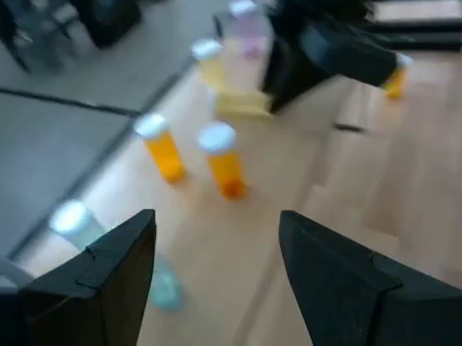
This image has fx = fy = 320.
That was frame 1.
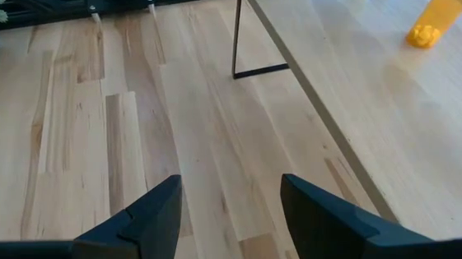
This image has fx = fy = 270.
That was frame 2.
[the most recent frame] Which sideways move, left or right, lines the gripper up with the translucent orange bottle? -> Right
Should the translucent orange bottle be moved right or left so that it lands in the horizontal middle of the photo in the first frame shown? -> Right
